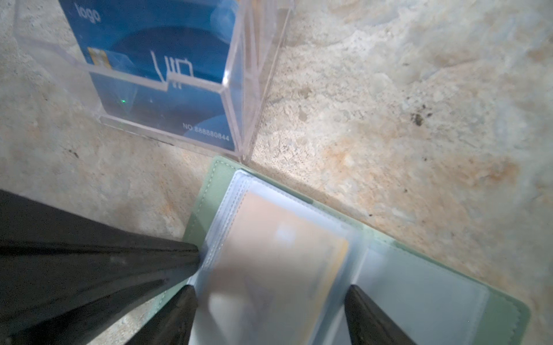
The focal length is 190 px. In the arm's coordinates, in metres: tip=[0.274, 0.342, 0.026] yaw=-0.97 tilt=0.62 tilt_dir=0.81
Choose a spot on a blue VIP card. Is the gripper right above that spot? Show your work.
Blue VIP card: pixel (150, 119)
Spot straight below the gripper: (264, 297)
Gap right in the picture ≈ -0.064 m
Gap up in the picture ≈ 0.087 m
Picture right, in the arm's axes = (cos(yaw), sin(yaw)) = (cos(-0.97), sin(-0.97)) = (0.565, -0.825)
Picture up, in the arm's axes = (-sin(yaw), cos(yaw)) = (0.825, 0.565)
Move = gap right × picture right + gap up × picture up = -0.064 × (0.565, -0.825) + 0.087 × (0.825, 0.565) = (0.036, 0.102) m
Target = tip + move = (0.274, 0.342) + (0.036, 0.102) = (0.310, 0.444) m
Length of the move = √(0.036² + 0.102²) = 0.108 m
Lined up (within 0.02 m)? 0.108 ≥ 0.02, so no
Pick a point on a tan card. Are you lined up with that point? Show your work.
Tan card: pixel (269, 254)
Spot straight below the gripper: (264, 297)
Gap right in the picture ≈ 0.003 m
Gap up in the picture ≈ 0.020 m
Picture right, in the arm's axes = (cos(yaw), sin(yaw)) = (cos(-0.97), sin(-0.97)) = (0.565, -0.825)
Picture up, in the arm's axes = (-sin(yaw), cos(yaw)) = (0.825, 0.565)
Move = gap right × picture right + gap up × picture up = 0.003 × (0.565, -0.825) + 0.020 × (0.825, 0.565) = (0.018, 0.009) m
Target = tip + move = (0.274, 0.342) + (0.018, 0.009) = (0.292, 0.351) m
Length of the move = √(0.018² + 0.009²) = 0.02012 m
Lined up (within 0.02 m)? 0.02012 ≥ 0.02, so no
